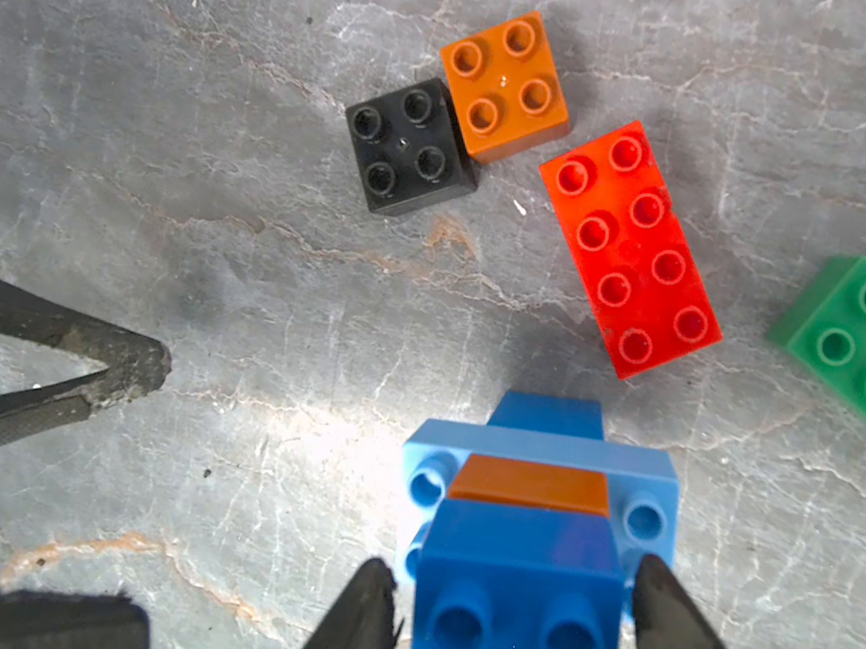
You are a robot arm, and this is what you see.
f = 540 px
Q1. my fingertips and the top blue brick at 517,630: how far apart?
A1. 0.016 meters

